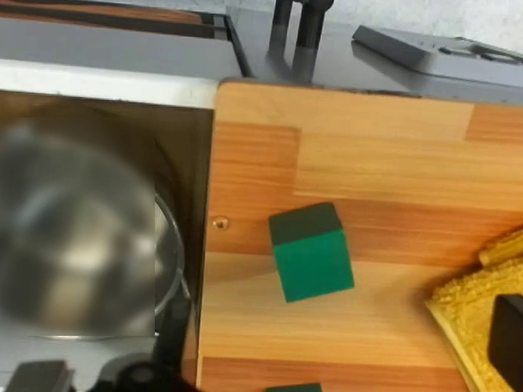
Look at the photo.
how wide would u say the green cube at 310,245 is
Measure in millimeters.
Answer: about 30 mm
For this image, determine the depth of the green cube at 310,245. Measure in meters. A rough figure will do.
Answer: about 0.22 m
